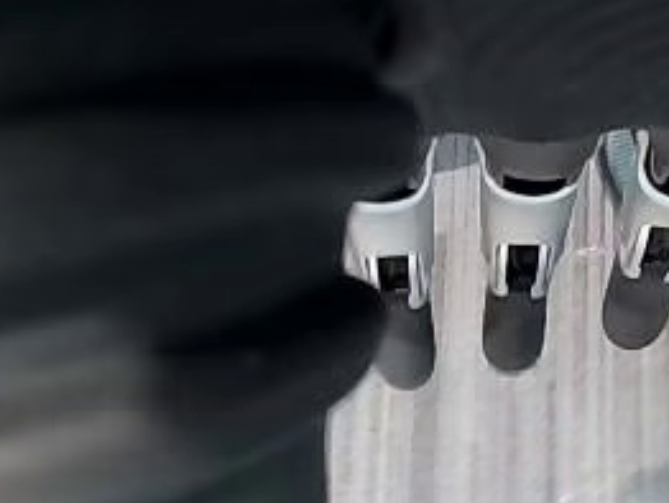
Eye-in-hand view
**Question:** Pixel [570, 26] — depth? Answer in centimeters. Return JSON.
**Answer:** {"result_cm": 7.0}

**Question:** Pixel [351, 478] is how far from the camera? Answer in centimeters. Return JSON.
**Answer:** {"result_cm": 76.4}

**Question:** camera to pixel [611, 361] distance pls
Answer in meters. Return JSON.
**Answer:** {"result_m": 0.628}

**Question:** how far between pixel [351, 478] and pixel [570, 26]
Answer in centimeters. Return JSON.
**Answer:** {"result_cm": 73.6}

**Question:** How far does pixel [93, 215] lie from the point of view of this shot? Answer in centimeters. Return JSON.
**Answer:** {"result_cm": 4.9}

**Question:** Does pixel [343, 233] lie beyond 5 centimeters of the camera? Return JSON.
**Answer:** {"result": true}

